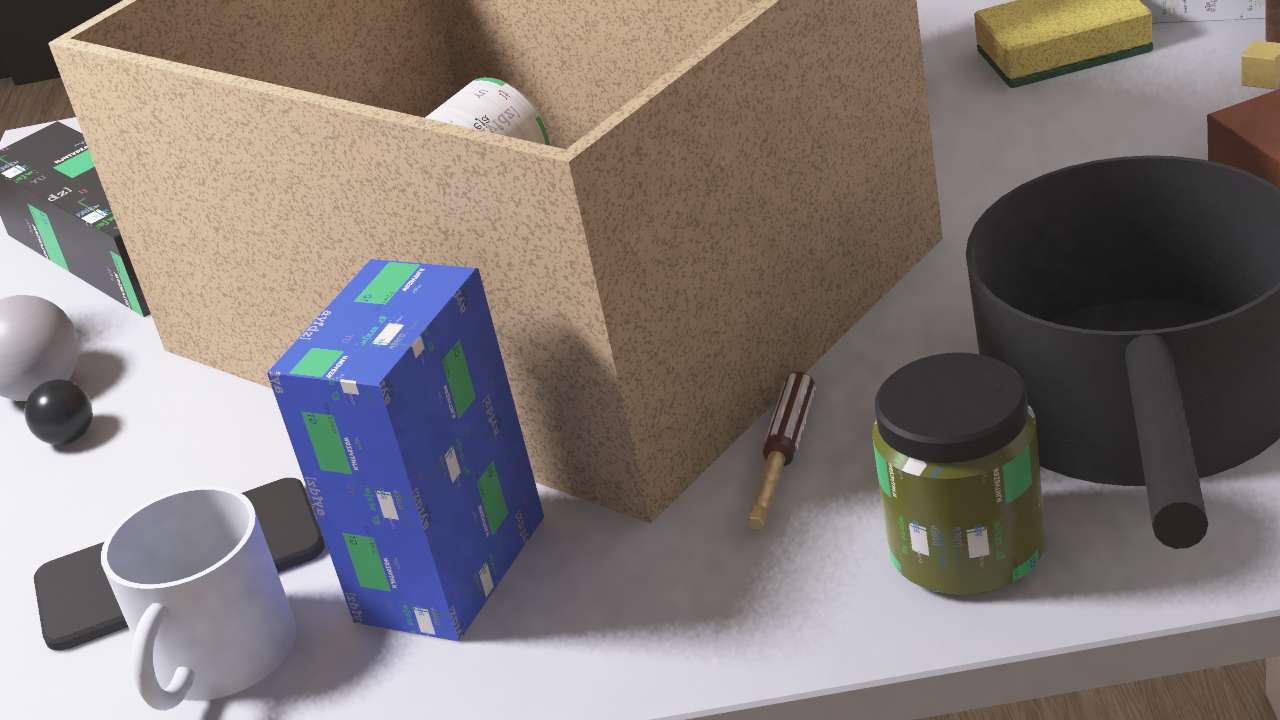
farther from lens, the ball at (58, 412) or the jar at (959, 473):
ball
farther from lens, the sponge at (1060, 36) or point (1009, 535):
sponge at (1060, 36)
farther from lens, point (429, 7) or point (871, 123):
point (429, 7)
